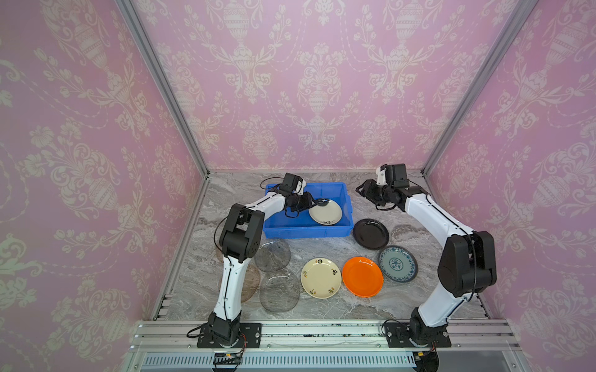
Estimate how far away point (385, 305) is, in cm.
81.7
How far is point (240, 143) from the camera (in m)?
1.140
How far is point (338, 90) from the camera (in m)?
0.928
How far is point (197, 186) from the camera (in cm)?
122.5
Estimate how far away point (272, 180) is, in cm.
94.5
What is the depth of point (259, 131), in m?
1.083
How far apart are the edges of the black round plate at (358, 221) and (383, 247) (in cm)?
14.7
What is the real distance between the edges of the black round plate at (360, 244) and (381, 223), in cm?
13.8
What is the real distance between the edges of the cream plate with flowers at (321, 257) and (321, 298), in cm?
15.2
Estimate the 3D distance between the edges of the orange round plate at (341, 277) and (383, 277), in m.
0.155
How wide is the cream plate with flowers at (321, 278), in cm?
15.6
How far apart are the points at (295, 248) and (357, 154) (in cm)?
57.9
